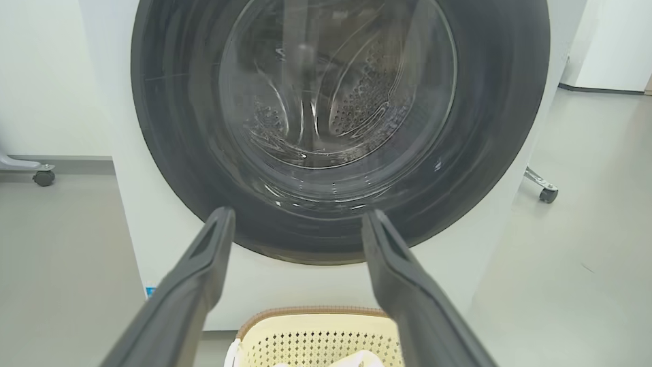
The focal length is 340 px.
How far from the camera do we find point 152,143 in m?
0.37

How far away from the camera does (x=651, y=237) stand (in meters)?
1.05

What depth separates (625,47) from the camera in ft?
9.71

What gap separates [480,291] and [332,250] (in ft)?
1.55

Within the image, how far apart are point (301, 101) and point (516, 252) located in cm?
77.0

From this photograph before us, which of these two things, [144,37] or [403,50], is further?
[403,50]

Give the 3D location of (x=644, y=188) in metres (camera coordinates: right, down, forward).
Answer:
(1.223, 0.020, 1.342)

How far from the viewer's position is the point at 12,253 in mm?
722

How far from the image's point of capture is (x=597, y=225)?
1078 millimetres

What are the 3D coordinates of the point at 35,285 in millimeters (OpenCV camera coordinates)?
(-618, 221, 655)

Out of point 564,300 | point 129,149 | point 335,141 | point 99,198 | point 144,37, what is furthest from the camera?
point 99,198

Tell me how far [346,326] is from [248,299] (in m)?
0.17

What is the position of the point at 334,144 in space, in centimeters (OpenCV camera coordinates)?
(1.2, -5.7, 49.4)

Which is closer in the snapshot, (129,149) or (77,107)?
(129,149)

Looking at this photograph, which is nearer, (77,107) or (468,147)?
(468,147)

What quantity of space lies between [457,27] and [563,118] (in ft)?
7.20

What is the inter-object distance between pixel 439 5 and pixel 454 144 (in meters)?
0.17

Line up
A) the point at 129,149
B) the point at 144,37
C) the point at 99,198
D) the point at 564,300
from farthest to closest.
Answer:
the point at 99,198, the point at 564,300, the point at 129,149, the point at 144,37

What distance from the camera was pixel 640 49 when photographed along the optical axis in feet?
9.69

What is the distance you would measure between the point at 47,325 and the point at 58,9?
76.8 centimetres

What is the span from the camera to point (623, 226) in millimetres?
1085

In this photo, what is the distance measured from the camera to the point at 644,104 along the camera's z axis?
8.931ft

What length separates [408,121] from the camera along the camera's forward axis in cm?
47.2
